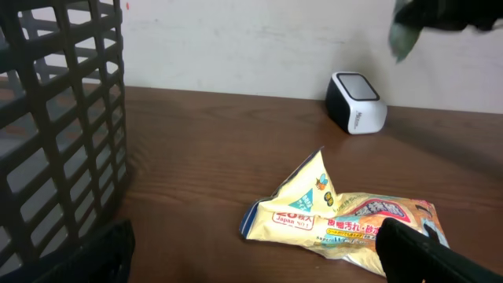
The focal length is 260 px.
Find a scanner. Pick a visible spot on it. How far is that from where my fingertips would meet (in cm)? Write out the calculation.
Where the fingertips would meet: at (250, 232), depth: about 9.5 cm
Scanner: at (357, 102), depth: about 47.7 cm
Forward = object depth - fingertip depth = 47.7 - 9.5 = 38.2 cm
Right of the fingertips: about 19.6 cm
Down from the fingertips: about -10.8 cm
Straight-line distance = sqrt(forward^2 + right^2 + down^2) = sqrt(38.2^2 + 19.6^2 + (-10.8)^2) = 44.3 cm
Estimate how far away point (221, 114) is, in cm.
51.1
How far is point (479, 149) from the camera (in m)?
0.512
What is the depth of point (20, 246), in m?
0.137
